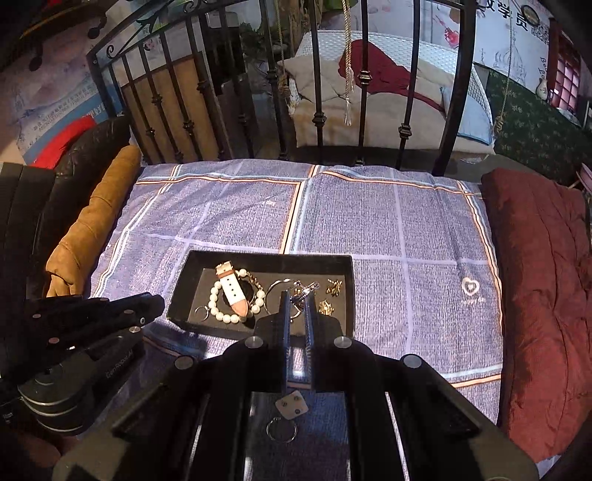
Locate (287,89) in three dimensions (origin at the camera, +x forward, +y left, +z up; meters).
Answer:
(0.925, 0.035, 0.720)

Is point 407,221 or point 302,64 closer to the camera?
point 407,221

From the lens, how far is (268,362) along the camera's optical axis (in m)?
0.075

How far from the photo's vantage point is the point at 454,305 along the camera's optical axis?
0.223 m

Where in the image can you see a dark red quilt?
(544, 278)

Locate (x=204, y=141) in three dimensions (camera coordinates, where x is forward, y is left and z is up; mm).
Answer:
(702, 317, 342)

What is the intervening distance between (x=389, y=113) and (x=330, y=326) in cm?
112.5

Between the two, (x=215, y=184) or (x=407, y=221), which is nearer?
(x=407, y=221)

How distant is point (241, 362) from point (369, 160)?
3.712ft

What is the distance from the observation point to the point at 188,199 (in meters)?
0.388

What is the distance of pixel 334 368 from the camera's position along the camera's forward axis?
0.073m

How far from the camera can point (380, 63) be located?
1004mm

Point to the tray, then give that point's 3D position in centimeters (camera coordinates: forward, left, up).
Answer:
(266, 259), at (26.0, 3.2, -2.3)

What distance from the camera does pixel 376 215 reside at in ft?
1.067

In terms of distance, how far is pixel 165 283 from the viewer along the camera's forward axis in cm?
27.9

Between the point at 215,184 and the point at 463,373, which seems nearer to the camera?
the point at 463,373

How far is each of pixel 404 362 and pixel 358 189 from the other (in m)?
0.327

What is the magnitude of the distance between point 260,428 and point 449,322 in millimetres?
241

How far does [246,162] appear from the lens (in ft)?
1.459
